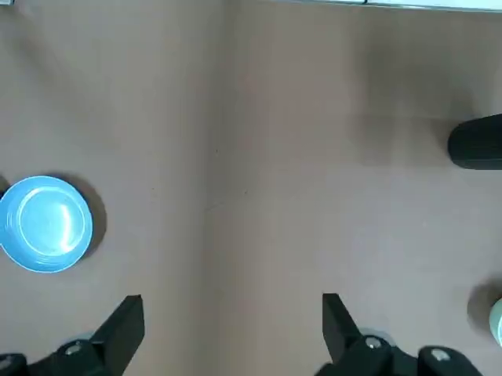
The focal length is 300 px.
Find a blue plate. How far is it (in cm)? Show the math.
Location: (45, 235)
Edge pixels: (46, 176), (46, 272)
Size in the image = 272 - 176 = 96 px
Real size ≈ 20.0 cm
Distance = focal length · real size / size in the image = 300 · 20.0 / 96 = 62.5 cm
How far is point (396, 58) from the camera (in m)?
0.597
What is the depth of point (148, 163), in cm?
62.3
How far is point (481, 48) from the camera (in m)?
0.592
